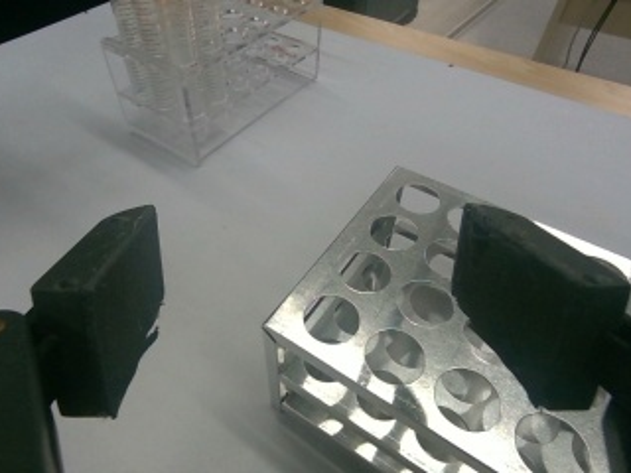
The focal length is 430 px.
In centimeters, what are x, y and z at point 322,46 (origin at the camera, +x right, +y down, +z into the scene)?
(0.6, -19.3, 43.5)

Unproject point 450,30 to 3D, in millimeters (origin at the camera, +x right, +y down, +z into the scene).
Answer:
(639, -986, 2104)

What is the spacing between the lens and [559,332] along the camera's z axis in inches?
2.95

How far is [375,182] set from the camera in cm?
30.1

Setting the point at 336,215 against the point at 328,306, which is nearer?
the point at 328,306

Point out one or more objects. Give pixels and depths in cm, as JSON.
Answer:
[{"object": "metal rack", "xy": [393, 345], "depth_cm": 13.8}]

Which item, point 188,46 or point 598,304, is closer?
point 598,304

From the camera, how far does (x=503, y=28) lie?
2136 millimetres

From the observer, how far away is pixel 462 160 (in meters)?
0.321

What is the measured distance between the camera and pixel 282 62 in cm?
34.7

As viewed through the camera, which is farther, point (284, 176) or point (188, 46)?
point (284, 176)

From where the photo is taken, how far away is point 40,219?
0.263 metres

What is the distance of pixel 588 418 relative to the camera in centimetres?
12.5

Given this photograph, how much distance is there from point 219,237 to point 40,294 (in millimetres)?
198

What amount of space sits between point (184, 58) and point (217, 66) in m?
0.026

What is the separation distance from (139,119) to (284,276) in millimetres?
196

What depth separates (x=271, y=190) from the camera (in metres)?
0.291

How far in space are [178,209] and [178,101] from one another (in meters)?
0.072
